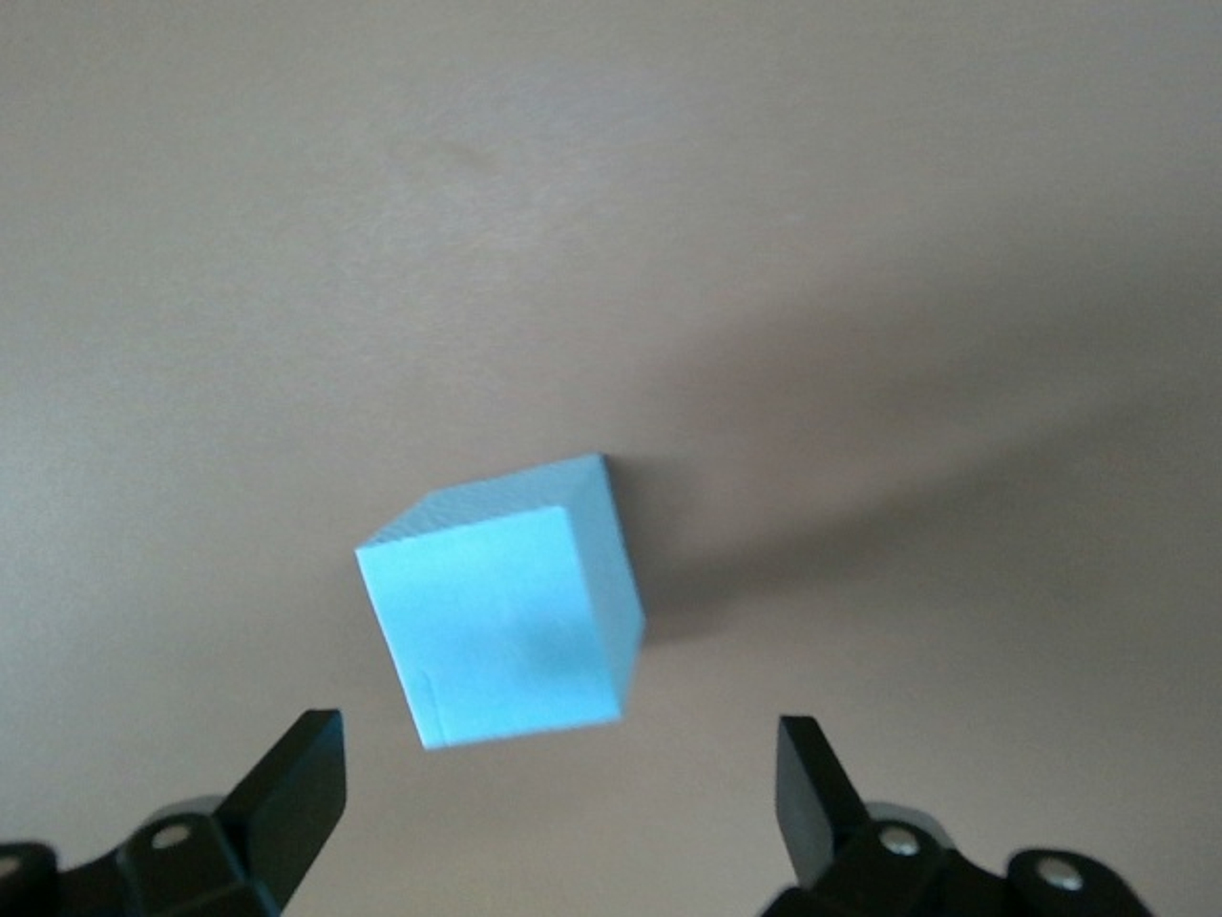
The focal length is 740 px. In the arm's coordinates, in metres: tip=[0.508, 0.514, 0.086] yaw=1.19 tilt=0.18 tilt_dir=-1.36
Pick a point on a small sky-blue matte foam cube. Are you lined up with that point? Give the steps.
Small sky-blue matte foam cube: at (503, 591)
Spot straight below the gripper: (583, 686)
Gap right in the image ≈ -0.020 m
Gap up in the image ≈ 0.025 m
Image right, in the arm's axes = (cos(yaw), sin(yaw)) = (cos(1.19), sin(1.19)) = (0.372, 0.928)
Image up, in the arm's axes = (-sin(yaw), cos(yaw)) = (-0.928, 0.372)
Move = gap right × image right + gap up × image up = -0.020 × (0.372, 0.928) + 0.025 × (-0.928, 0.372) = (-0.031, -0.009) m
Goal = tip + move = (0.508, 0.514) + (-0.031, -0.009) = (0.477, 0.505) m
Length of the move = √((-0.031)² + (-0.009)²) = 0.032 m
Lined up (within 0.02 m)? 0.032 ≥ 0.02, so no
